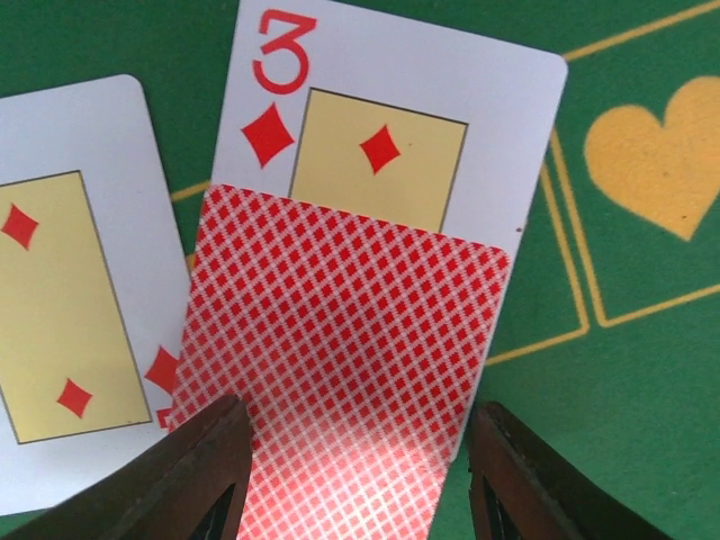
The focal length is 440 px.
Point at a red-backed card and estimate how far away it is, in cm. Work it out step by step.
Pixel: (345, 323)
Edges: (184, 349), (466, 415)
Apparent size = √((466 - 184)² + (415 - 349)²) = 290 px
Actual size ≈ 6.2 cm
Depth = focal length · actual size / apparent size = 440 · 6.2 / 290 = 9.4 cm
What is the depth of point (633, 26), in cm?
8.3
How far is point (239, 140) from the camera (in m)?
0.09
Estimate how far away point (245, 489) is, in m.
0.09
